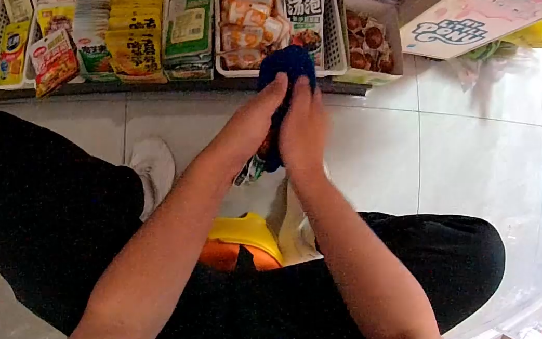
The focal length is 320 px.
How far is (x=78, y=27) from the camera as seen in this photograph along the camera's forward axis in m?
0.434

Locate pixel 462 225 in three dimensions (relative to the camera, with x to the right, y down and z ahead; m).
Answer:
(0.260, 0.079, 0.372)

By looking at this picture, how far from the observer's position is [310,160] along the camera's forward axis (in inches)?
13.68

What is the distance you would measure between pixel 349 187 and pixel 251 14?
47.8cm

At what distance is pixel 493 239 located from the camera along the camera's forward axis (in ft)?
1.141

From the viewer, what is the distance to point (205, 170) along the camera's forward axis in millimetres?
325

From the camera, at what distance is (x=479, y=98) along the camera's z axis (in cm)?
92.2

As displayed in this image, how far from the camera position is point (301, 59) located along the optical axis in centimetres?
36.6

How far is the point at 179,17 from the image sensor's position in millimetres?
521

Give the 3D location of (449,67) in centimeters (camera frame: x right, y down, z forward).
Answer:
(57.7, -31.1, 86.6)

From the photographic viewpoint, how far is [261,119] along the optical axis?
338 mm

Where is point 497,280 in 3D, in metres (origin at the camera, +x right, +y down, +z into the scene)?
(0.315, 0.155, 0.338)

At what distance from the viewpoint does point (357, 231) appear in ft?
1.097
